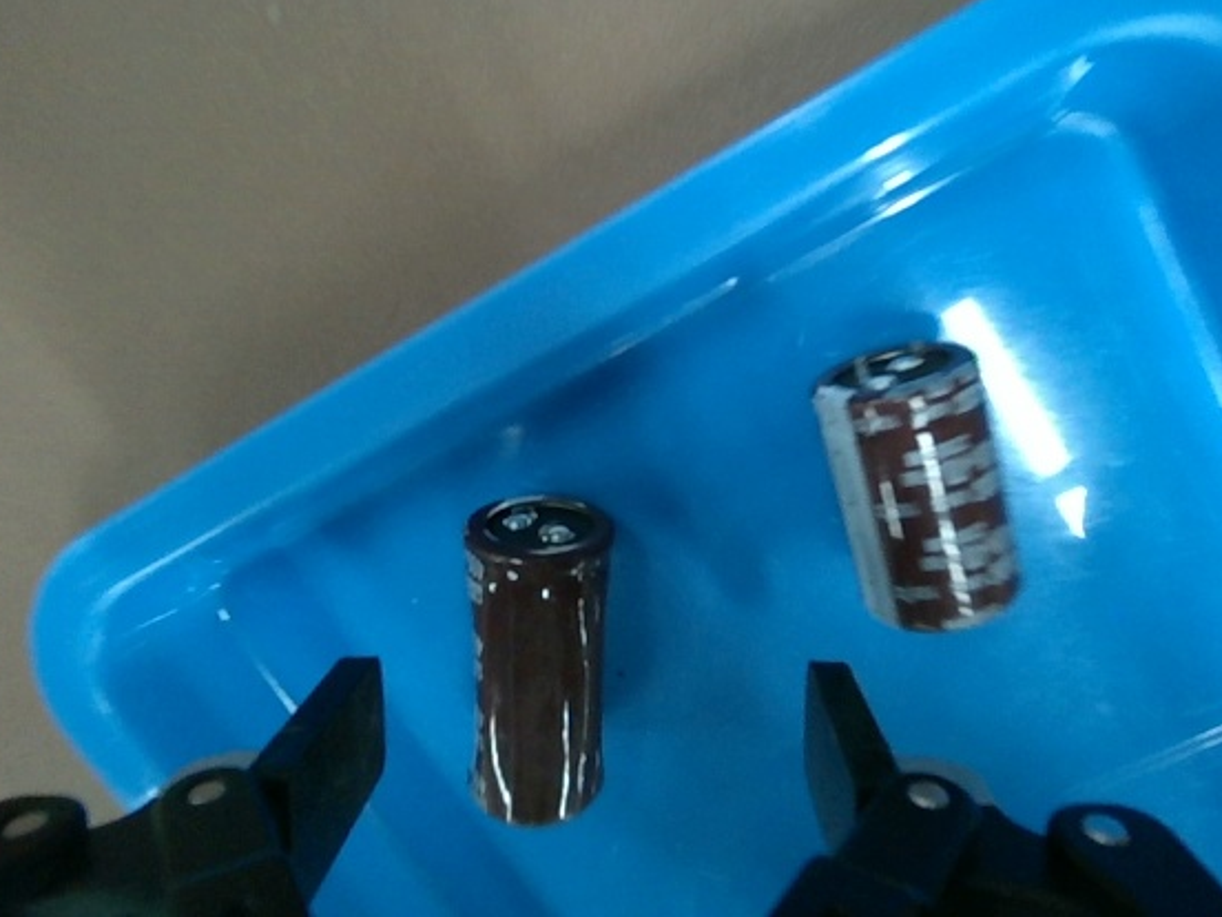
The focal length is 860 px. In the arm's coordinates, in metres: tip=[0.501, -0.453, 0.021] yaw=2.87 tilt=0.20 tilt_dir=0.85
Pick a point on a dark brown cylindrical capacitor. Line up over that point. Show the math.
Dark brown cylindrical capacitor: at (539, 550)
Where the gripper would land: (595, 708)
Gap right in the image: about -0.009 m
Gap up in the image: about 0.034 m
Image right, in the arm's axes = (cos(yaw), sin(yaw)) = (cos(2.87), sin(2.87)) = (-0.963, 0.268)
Image up, in the arm's axes = (-sin(yaw), cos(yaw)) = (-0.268, -0.963)
Move = gap right * image right + gap up * image up = -0.009 * (-0.963, 0.268) + 0.034 * (-0.268, -0.963) = (0.000, -0.035) m
Goal = tip + move = (0.501, -0.453) + (0.000, -0.035) = (0.501, -0.488) m
Length of the move = sqrt(0.000^2 + (-0.035)^2) = 0.035 m
Already lined up (within 0.02 m)? 0.035 >= 0.02, so no
